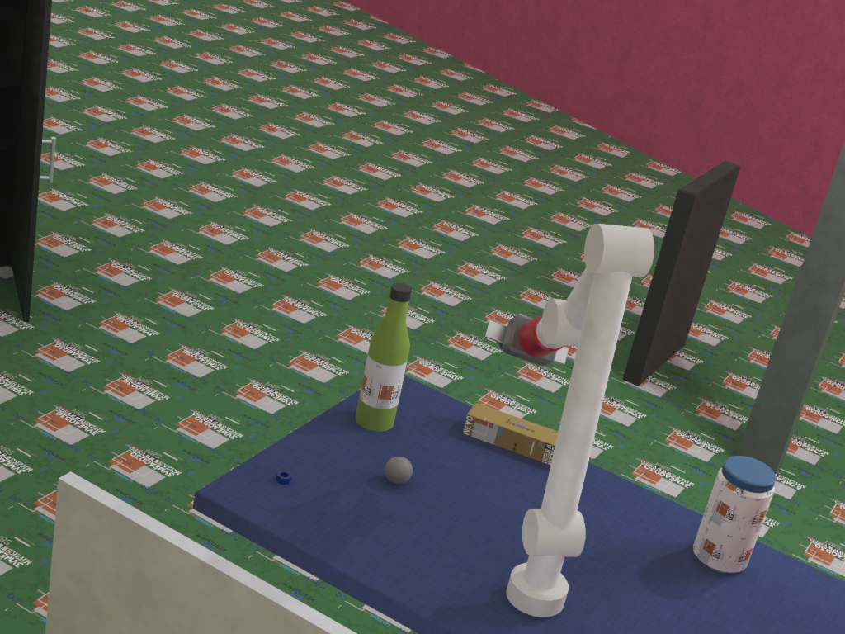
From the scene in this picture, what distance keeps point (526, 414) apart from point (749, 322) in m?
1.115

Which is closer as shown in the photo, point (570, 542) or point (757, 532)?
point (570, 542)

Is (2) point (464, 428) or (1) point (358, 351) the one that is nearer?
(2) point (464, 428)

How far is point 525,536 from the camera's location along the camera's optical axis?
5.751 ft

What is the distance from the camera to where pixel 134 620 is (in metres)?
1.603

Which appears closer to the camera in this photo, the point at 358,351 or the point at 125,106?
the point at 358,351

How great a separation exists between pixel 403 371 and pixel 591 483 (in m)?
0.331

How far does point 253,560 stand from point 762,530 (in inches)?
48.34

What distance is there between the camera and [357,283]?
4003mm

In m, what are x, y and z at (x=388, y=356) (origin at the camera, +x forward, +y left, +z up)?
(2.033, 0.051, -0.058)

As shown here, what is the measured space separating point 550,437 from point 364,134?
320.8cm

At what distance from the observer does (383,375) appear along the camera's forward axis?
2.047 meters

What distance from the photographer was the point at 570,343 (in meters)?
1.728

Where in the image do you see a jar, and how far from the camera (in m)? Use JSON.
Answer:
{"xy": [734, 514], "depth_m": 1.883}

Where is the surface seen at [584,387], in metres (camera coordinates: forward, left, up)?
(1.650, -0.195, -0.085)

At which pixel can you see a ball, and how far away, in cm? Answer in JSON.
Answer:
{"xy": [398, 470], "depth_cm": 194.9}

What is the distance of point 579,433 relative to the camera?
5.483 feet

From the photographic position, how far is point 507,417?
2.132 m

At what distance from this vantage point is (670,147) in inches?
216.49
